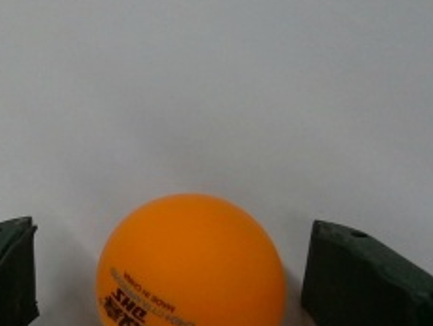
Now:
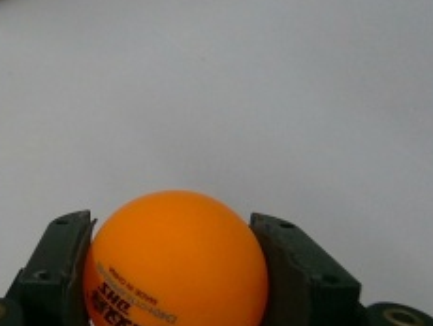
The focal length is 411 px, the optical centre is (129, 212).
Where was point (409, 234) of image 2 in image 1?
[313, 69]
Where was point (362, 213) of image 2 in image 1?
[266, 53]
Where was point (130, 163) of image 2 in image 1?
[17, 19]
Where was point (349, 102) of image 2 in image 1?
out of view
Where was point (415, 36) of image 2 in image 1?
out of view
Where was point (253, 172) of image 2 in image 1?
[152, 21]
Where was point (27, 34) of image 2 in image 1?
out of view
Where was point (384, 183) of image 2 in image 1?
[290, 24]
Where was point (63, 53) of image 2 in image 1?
out of view
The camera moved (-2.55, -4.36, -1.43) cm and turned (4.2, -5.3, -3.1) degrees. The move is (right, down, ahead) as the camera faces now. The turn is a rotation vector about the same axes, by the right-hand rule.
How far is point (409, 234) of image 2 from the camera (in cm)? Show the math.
In image 1: (313, 69)
Lens distortion: small
Corrected for the turn = (313, 69) rotated by (-4.2, 5.3, 3.1) degrees = (363, 107)
Parallax in y = 107 − 234 = -127 px
Pixels from centre = 107 − 212 = -105 px
Depth = (focal length × move down − pixels from centre × move ahead) / parallax = (411 × (-4.36) − (-105) × (-1.43)) / (-127) = (-1791.96 − 150.15) / (-127) = -1942.11 / (-127) = 15.3 cm
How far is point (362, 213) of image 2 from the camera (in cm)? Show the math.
In image 1: (266, 53)
Lens distortion: small
Corrected for the turn = (266, 53) rotated by (-4.2, 5.3, 3.1) degrees = (313, 90)
Parallax in y = 90 − 213 = -123 px
Pixels from centre = 90 − 212 = -122 px
Depth = (focal length × move down − pixels from centre × move ahead) / parallax = (411 × (-4.36) − (-122) × (-1.43)) / (-123) = (-1791.96 − 174.46) / (-123) = -1966.42 / (-123) = 16.0 cm
